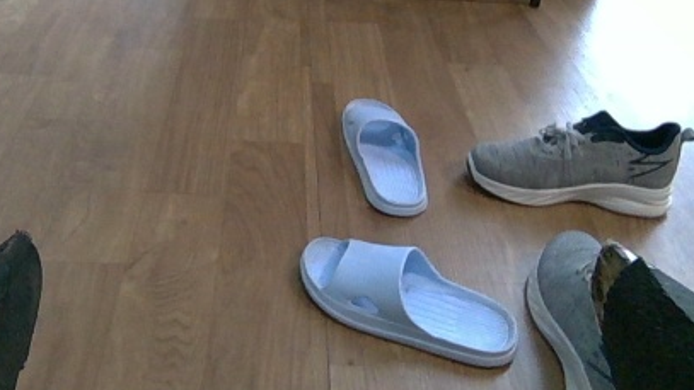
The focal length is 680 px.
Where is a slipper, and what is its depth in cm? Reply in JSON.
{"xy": [384, 292], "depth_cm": 68.3}
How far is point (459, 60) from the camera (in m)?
1.211
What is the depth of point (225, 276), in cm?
76.2
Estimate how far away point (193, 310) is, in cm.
72.2
